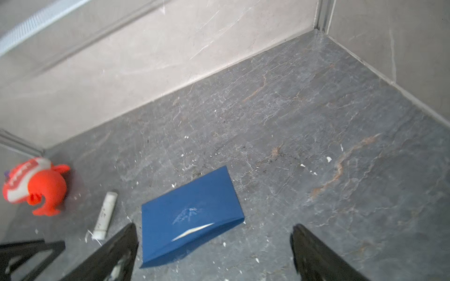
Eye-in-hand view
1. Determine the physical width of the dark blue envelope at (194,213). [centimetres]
The dark blue envelope at (194,213): about 12.5 cm.
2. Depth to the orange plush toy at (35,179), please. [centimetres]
Close to 45.4 cm.
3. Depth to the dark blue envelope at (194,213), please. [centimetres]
32.7 cm or so.
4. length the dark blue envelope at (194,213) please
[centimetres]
It measures roughly 21.9 cm.
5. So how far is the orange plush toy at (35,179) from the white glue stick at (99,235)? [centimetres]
Best guess: 29.2 cm.
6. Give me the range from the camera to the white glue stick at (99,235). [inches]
Around 14.0 in.
